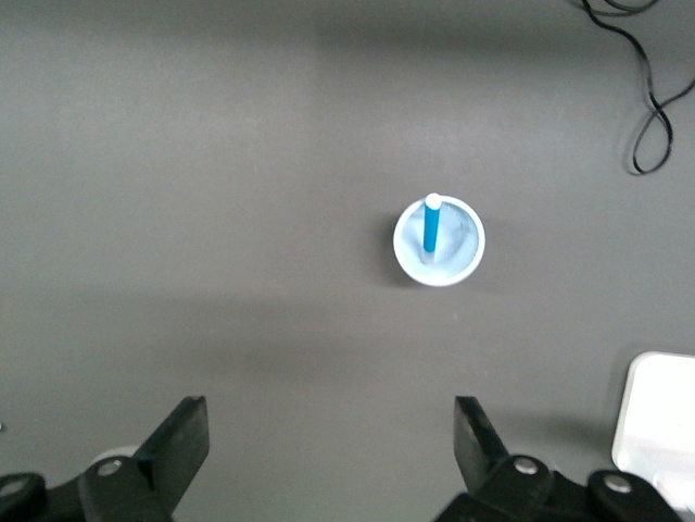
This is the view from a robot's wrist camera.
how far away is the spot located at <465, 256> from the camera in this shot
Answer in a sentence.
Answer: The camera is separated from the spot located at <465, 256> by 0.457 metres.
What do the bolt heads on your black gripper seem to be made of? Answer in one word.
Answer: Metal
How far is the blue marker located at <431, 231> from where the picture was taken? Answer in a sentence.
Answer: As far as I can tell, the blue marker located at <431, 231> is 0.439 metres from the camera.
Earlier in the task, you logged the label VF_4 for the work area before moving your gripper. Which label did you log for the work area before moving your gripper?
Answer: The label logged for the work area was VF_4.
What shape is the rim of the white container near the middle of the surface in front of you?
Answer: The rim is round, like a circle.
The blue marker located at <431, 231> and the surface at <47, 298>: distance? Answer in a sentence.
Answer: From the blue marker located at <431, 231> to the surface at <47, 298> it is 0.516 metres.
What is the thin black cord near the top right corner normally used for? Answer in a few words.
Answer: Carrying power or signals
